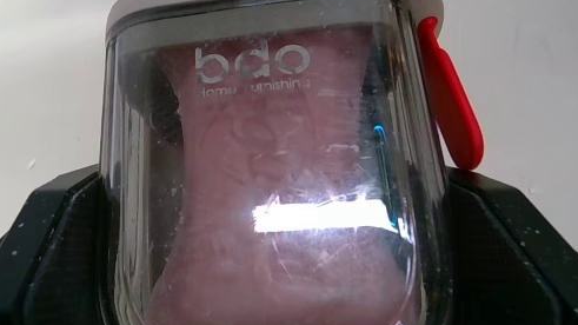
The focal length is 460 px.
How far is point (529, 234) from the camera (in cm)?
6.5
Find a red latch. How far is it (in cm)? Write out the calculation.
Position in the image: (457, 124)
Opposite edges: (419, 27), (475, 167)
Apparent size = sqrt((475 - 419)^2 + (167 - 27)^2) = 151 px
Actual size ≈ 3.1 cm
Distance = focal length * actual size / apparent size = 460 * 3.1 / 151 = 9.4 cm
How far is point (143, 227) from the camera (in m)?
0.082
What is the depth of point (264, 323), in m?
0.073
